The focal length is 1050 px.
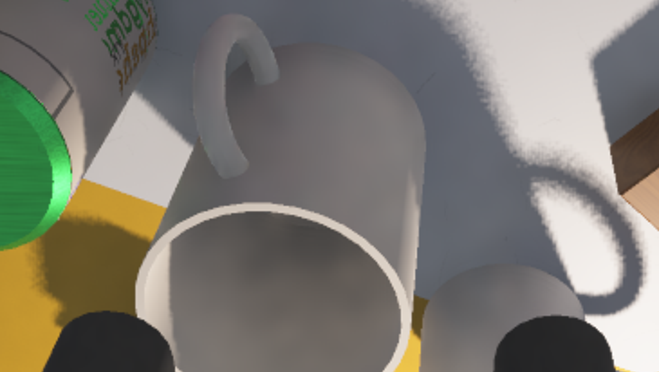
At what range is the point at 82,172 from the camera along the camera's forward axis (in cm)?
34.4

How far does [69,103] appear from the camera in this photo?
0.331m

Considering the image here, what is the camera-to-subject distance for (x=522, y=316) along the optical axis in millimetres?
432

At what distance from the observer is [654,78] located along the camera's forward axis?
15.84 inches

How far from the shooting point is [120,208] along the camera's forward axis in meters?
0.472

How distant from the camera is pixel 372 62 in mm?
411

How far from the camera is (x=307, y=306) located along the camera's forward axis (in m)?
0.415

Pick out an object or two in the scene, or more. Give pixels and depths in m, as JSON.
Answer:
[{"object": "mug", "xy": [282, 275], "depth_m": 0.429}]
